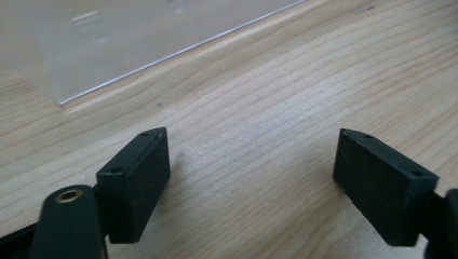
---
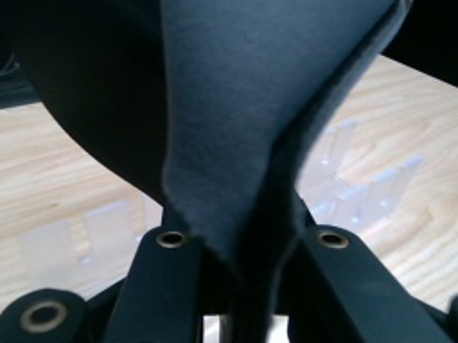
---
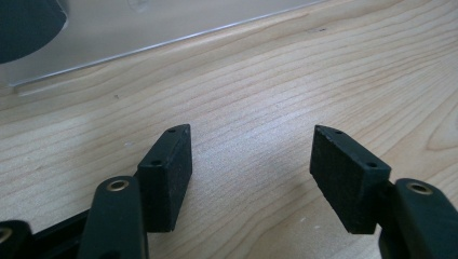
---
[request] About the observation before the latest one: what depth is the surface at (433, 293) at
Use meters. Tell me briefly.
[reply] Close to 0.305m.
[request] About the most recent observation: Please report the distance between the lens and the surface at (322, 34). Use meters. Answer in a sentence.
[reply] That's 0.176m.
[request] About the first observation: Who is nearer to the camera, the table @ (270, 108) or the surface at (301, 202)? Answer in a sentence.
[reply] The surface at (301, 202) is closer.
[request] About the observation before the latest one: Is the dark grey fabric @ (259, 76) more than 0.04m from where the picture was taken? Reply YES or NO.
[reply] YES.
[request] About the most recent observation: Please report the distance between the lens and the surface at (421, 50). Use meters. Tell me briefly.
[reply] About 0.180m from the camera.
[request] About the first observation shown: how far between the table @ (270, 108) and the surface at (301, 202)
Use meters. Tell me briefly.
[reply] Somewhere around 0.048m.
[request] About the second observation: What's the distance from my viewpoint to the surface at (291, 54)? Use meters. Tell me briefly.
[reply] 0.068m or so.
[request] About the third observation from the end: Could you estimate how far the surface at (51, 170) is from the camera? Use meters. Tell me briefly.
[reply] 0.105m from the camera.
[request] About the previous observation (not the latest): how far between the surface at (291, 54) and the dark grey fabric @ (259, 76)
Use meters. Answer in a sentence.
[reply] That's roughly 0.007m.
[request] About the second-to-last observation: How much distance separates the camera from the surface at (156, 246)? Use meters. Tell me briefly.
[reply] Close to 0.074m.
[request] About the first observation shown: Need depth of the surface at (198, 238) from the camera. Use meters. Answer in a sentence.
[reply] It's roughly 0.092m from the lens.
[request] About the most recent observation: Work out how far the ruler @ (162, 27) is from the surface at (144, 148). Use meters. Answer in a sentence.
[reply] It's about 0.075m.
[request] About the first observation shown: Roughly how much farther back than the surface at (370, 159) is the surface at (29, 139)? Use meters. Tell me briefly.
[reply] Something like 0.042m.
